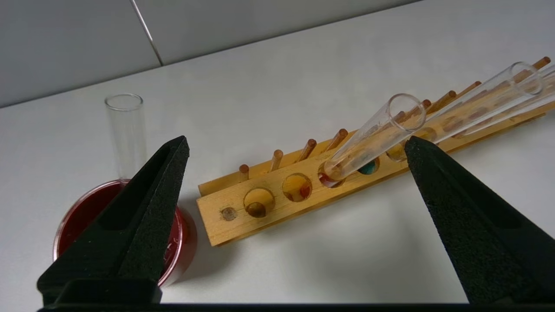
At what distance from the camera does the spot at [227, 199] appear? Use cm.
Maybe 19.7 cm.

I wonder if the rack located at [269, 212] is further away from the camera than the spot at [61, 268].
yes

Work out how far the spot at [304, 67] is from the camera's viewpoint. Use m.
0.343 m, roughly.

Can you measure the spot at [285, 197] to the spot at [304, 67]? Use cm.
Roughly 19.9 cm in a straight line.

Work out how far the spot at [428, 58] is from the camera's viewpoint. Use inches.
Its depth is about 14.3 in.

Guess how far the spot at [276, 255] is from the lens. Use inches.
I'd say 10.7 in.

